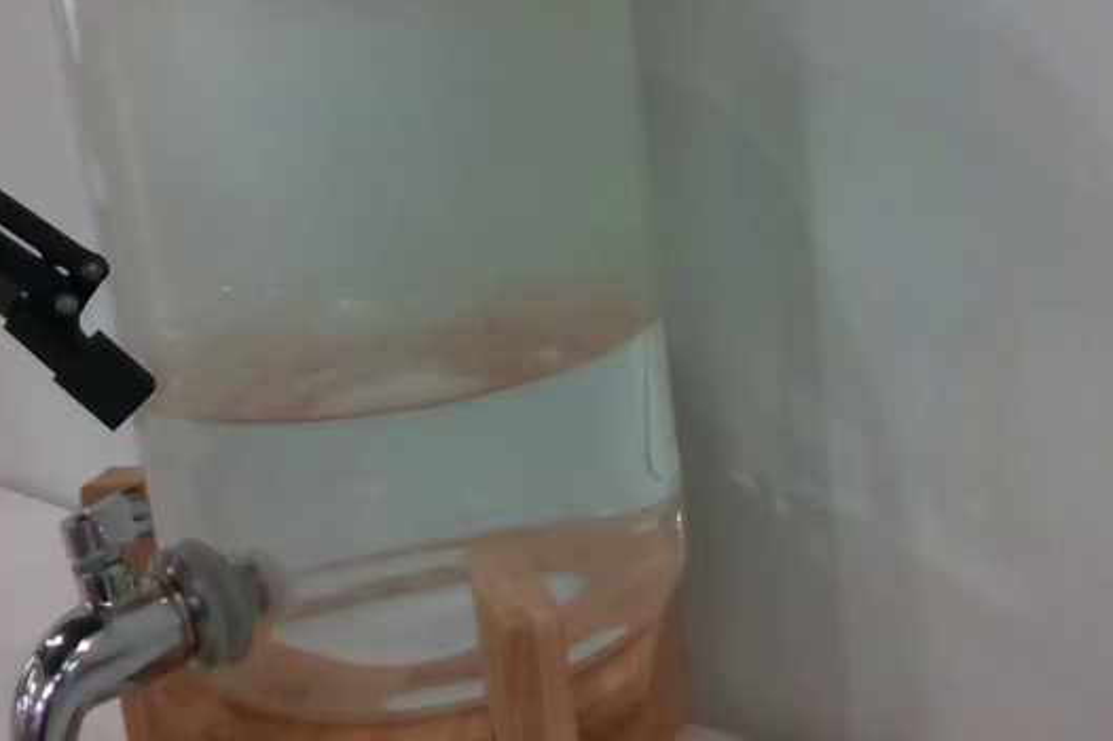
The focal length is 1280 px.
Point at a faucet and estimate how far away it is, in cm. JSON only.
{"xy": [197, 608], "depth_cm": 31.8}
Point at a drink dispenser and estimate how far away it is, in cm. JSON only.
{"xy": [348, 20], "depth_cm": 29.4}
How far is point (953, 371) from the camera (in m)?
0.39
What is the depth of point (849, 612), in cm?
43.9
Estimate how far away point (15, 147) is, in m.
0.74
